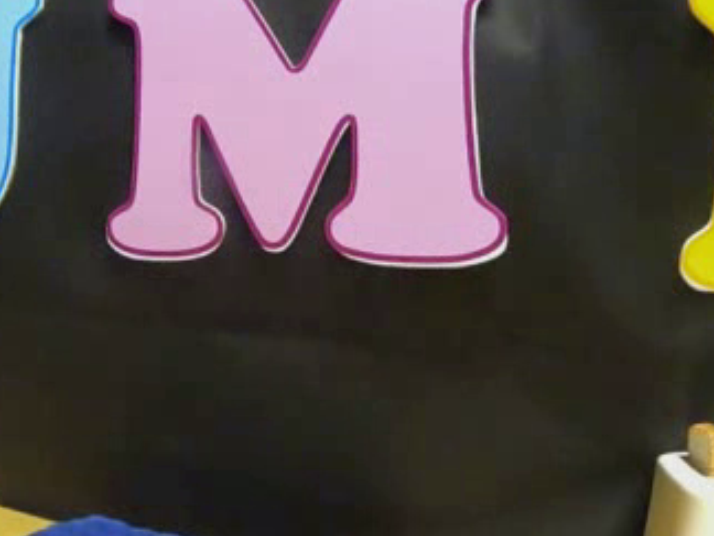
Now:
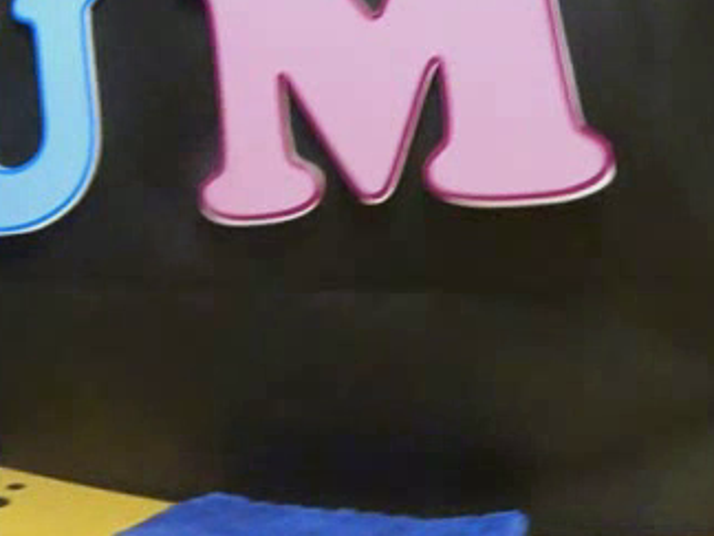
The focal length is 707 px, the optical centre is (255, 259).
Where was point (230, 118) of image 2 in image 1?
[144, 153]
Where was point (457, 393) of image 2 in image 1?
[334, 439]
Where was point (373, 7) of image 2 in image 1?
[296, 59]
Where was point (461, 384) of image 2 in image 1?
[339, 431]
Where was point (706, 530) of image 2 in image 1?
out of view
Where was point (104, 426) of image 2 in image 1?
out of view
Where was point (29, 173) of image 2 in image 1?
out of view
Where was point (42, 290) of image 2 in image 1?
out of view
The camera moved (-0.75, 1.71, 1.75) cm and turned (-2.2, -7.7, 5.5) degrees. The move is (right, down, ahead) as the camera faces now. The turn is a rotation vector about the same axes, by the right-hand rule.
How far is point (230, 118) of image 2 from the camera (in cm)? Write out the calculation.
Match in image 1: (144, 153)
Lens distortion: too large to triangulate
Depth by eye ≈ 67.9 cm
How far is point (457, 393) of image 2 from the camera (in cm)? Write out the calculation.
Match in image 1: (334, 439)
Lens distortion: too large to triangulate
Depth by eye ≈ 60.9 cm
